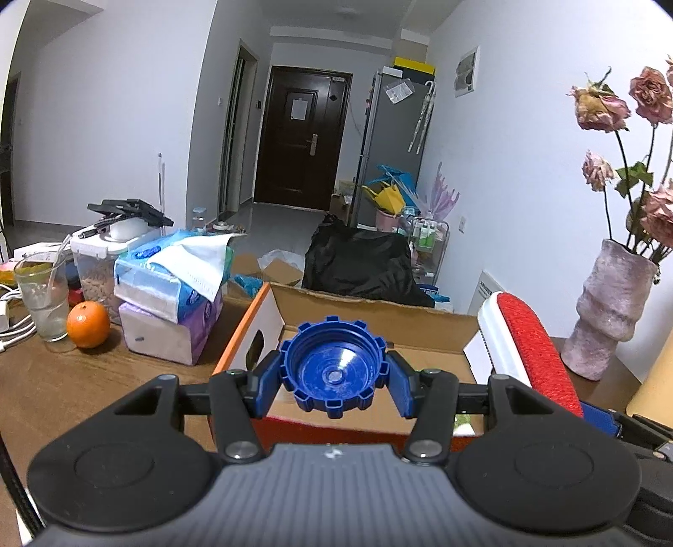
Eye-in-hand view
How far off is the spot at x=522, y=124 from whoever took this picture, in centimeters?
Roughly 110.2 centimeters

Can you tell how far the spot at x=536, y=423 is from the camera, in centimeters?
Roughly 6.0 centimeters

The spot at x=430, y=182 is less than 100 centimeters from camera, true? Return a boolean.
False

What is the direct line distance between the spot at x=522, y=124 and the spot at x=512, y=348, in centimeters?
Roughly 139.3 centimeters

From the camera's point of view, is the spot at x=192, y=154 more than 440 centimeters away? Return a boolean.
False

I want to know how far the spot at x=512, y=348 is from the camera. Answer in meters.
Roughly 0.172 meters

